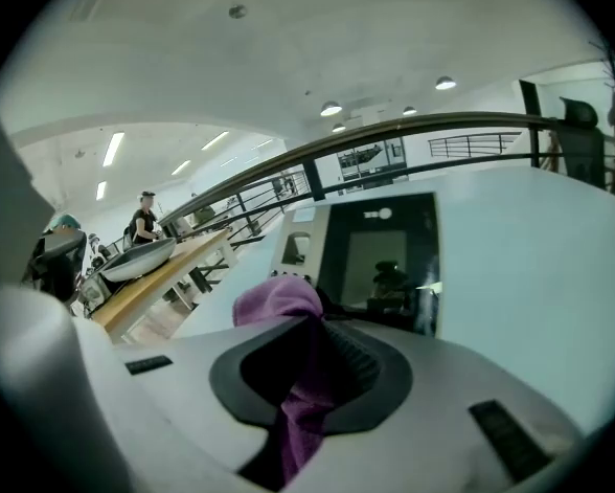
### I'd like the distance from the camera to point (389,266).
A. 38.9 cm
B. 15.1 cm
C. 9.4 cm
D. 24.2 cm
C

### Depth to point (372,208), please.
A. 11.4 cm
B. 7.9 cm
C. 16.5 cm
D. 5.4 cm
A

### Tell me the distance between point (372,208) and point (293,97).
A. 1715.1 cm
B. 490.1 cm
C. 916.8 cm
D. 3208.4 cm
B

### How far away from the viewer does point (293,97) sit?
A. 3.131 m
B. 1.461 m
A

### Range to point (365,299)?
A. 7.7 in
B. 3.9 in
B

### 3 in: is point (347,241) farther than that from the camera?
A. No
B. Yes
B

